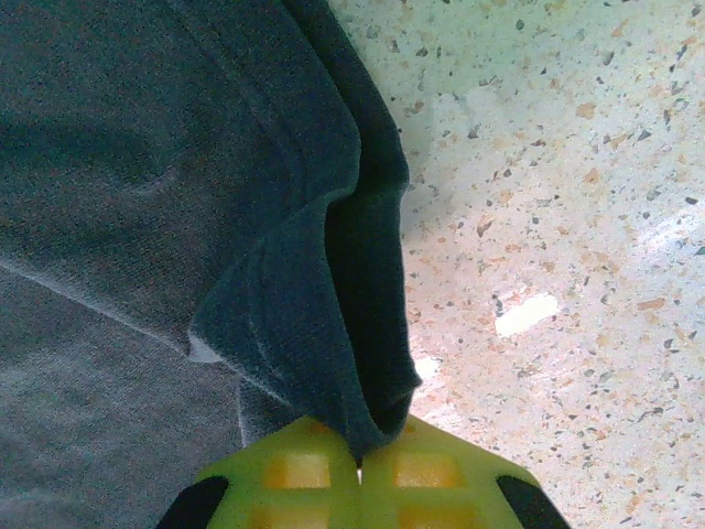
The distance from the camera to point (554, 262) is 123 millimeters.
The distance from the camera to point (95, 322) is 133 millimeters.
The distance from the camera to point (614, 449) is 143 millimeters.
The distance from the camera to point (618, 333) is 129 millimeters.
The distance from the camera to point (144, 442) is 147 millimeters.
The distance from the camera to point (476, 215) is 119 millimeters.
